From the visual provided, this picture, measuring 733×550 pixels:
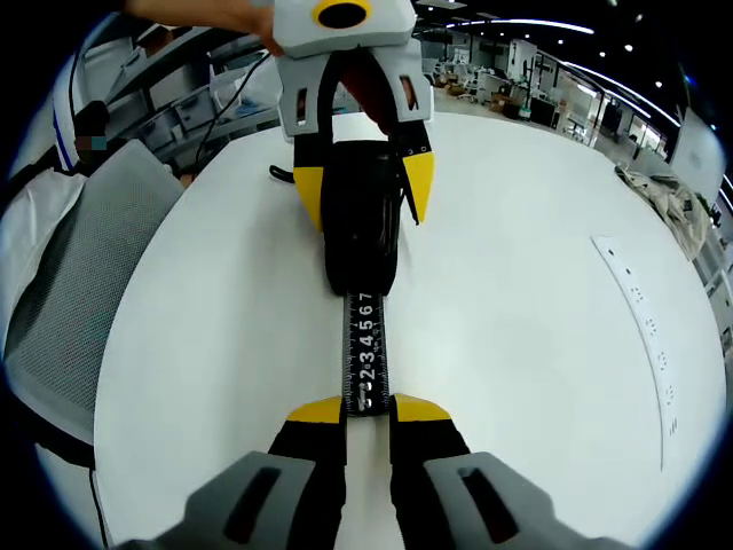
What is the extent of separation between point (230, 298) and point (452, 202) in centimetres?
22.5

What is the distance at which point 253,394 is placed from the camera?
12.7 centimetres

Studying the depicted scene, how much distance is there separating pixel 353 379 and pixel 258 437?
0.07 meters

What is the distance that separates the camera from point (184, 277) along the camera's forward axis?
18.8 cm

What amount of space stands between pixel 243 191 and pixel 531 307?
1.112ft

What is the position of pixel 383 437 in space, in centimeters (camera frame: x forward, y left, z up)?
(11.3, -0.7, -8.4)

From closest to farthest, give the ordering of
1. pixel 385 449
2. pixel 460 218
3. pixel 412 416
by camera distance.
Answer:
pixel 412 416 → pixel 385 449 → pixel 460 218

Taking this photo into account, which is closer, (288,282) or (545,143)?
(288,282)

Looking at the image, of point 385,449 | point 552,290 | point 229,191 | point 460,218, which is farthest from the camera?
point 229,191

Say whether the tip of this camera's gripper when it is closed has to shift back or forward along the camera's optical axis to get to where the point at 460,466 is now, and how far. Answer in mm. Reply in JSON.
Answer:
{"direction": "back", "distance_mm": 75}

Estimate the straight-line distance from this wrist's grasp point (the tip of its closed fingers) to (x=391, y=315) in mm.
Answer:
52

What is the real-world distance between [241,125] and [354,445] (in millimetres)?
1135

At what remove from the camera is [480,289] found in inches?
6.51

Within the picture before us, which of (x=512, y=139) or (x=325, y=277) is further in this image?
(x=512, y=139)

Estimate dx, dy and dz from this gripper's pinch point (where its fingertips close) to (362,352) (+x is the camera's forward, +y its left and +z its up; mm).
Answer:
(0, 8, 25)

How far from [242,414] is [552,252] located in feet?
0.94

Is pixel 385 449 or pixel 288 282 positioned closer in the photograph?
pixel 385 449

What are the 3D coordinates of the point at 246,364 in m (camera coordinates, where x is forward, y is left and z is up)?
(0.139, 0.082, -0.054)

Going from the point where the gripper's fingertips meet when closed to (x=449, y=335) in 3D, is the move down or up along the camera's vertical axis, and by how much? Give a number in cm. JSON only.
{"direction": "up", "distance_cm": 2.8}

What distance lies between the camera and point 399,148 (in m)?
0.13

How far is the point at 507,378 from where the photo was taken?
126 millimetres

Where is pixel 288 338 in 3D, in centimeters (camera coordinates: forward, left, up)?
(15.0, 5.4, -3.7)

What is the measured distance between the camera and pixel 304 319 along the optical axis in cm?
15.8

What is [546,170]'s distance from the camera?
0.29 metres

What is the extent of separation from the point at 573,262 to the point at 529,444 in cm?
17.5

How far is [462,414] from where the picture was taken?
4.59 inches

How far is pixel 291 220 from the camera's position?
222 mm
